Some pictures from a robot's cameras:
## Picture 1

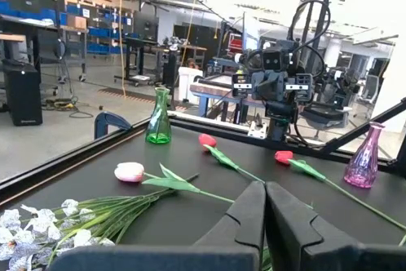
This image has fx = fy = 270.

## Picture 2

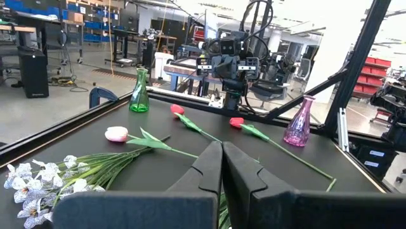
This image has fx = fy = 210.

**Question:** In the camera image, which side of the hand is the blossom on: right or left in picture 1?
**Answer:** Left

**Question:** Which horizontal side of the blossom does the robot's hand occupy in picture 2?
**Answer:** Right

